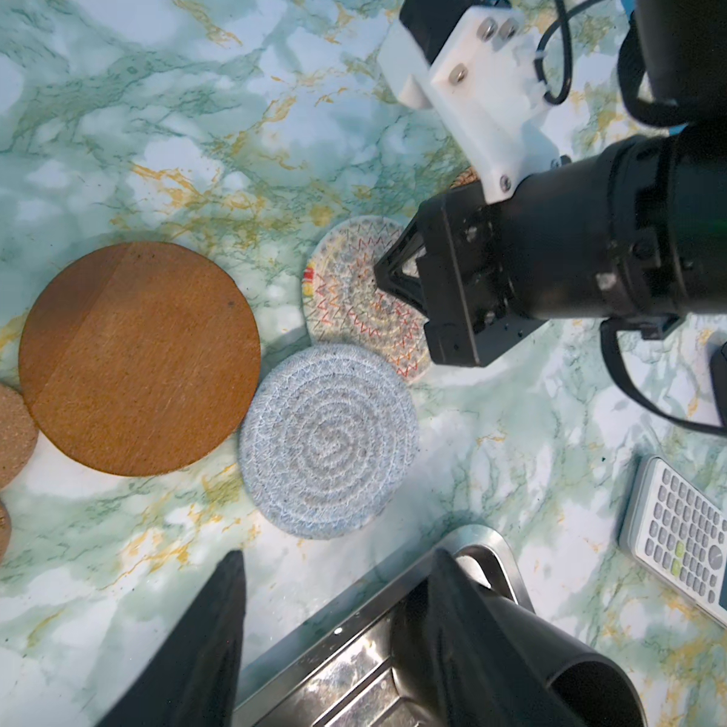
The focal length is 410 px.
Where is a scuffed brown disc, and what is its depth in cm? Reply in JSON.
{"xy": [139, 341], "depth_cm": 20.3}
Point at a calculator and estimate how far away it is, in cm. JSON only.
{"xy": [680, 536], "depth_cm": 33.4}
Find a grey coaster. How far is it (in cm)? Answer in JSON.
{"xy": [329, 443], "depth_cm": 24.5}
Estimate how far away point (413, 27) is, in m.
0.162
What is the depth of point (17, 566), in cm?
18.6
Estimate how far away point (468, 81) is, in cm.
16.1
